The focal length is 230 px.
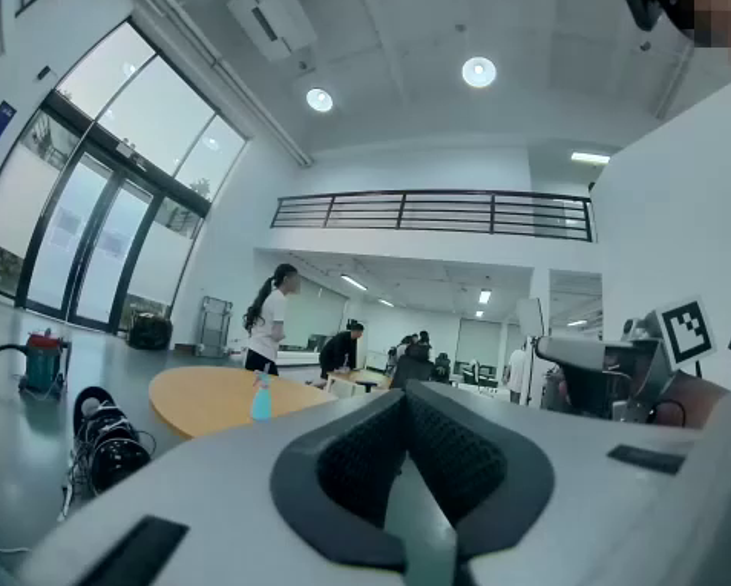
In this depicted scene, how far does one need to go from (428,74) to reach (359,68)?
132.2 cm

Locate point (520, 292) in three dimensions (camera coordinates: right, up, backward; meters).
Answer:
(3.084, -0.026, -4.024)

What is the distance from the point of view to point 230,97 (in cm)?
313.3

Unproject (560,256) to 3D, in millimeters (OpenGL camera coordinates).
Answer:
(2437, 424, -2289)

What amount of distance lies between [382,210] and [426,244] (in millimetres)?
1134

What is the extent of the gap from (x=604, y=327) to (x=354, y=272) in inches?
186.19

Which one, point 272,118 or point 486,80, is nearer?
point 486,80

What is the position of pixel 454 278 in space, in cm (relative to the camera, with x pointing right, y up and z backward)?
(167.5, 26.5, -415.9)

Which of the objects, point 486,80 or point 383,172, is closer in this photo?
point 486,80

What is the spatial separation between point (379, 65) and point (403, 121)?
3.948ft

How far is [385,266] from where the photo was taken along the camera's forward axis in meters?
4.434

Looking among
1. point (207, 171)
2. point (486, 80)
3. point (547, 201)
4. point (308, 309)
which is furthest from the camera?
point (308, 309)

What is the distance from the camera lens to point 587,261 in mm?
2115

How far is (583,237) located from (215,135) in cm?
648.1

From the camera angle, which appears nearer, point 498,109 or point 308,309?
point 498,109

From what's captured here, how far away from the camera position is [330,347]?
3.516 metres

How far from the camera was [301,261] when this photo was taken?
587.1 centimetres

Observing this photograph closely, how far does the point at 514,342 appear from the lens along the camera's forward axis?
6.277 metres

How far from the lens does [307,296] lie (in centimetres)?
653.3

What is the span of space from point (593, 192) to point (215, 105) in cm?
642.9

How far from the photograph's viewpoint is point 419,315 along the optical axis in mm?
7055

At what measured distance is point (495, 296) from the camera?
459.0 cm

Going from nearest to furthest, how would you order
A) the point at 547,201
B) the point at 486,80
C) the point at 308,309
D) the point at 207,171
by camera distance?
1. the point at 486,80
2. the point at 547,201
3. the point at 207,171
4. the point at 308,309
